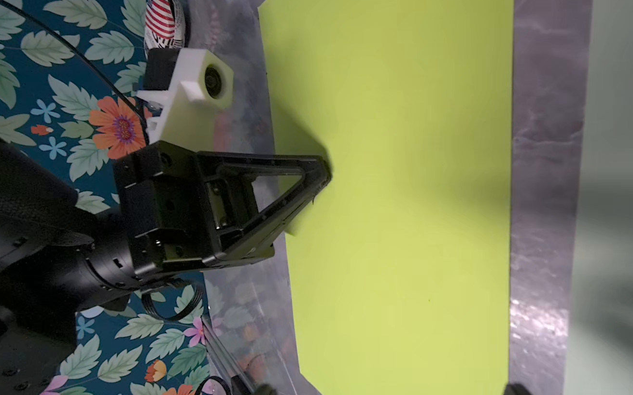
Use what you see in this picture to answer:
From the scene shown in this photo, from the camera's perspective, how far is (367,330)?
0.196m

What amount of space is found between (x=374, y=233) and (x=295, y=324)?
0.506 ft

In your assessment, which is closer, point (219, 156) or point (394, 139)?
point (394, 139)

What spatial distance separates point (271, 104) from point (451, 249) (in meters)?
0.194

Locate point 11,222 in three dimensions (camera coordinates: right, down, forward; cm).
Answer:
(-15.1, 1.3, 20.1)

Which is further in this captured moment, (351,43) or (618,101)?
(351,43)

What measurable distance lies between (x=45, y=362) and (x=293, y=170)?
186 mm

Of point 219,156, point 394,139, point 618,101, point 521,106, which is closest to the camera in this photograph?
point 618,101

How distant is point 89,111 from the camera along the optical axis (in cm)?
63.9

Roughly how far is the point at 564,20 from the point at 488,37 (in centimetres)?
2.5

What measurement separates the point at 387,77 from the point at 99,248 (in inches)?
7.61

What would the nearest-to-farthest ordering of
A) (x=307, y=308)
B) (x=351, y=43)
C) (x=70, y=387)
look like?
(x=351, y=43), (x=307, y=308), (x=70, y=387)

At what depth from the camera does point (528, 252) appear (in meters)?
0.104

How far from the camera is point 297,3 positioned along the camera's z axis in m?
0.221

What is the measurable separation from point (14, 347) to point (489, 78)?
0.276m

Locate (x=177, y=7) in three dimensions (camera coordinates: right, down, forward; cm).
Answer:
(-15.8, -21.1, 44.4)

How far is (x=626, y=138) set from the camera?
0.251ft

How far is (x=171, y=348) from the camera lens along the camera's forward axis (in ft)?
2.356

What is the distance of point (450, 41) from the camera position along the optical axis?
123mm

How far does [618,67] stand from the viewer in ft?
0.252

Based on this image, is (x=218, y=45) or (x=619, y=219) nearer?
(x=619, y=219)

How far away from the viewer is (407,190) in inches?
5.99

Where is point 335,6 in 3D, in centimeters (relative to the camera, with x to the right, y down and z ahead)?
(1.3, -9.8, 18.6)
